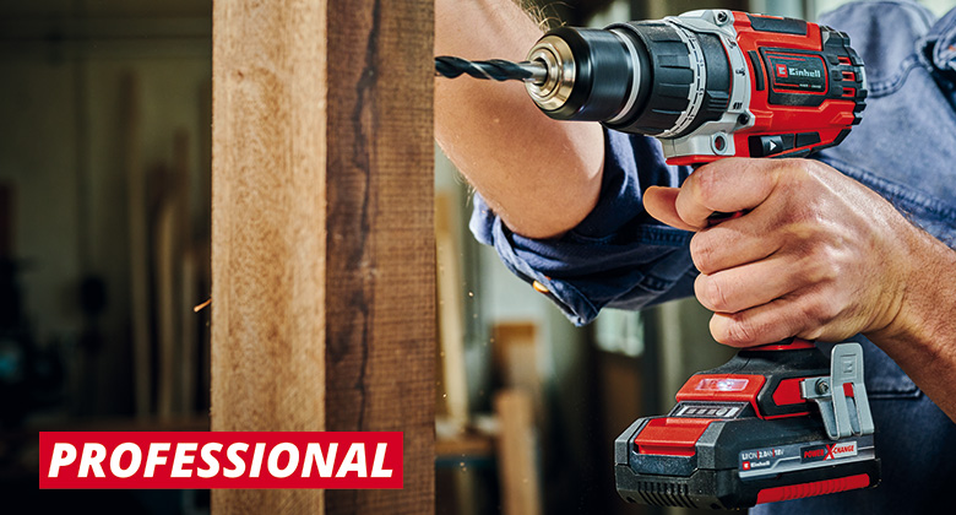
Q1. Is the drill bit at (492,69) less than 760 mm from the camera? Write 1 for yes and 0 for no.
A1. 1

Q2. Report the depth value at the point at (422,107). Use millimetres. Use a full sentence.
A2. The estimated depth of the point at (422,107) from the camera is 358 mm.

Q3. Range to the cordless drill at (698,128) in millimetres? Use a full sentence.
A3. The cordless drill at (698,128) appears at a camera distance of 487 mm.

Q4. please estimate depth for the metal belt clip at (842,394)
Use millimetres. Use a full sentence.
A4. From the lens, the metal belt clip at (842,394) is about 512 mm away.

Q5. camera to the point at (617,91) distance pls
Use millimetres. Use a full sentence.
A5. In camera coordinates, the point at (617,91) has a depth of 446 mm.

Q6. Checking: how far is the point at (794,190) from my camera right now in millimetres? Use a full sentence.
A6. The range from the camera to the point at (794,190) is 486 mm.

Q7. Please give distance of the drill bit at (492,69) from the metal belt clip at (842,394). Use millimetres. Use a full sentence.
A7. The segment joining the drill bit at (492,69) and the metal belt clip at (842,394) has a length of 228 mm.

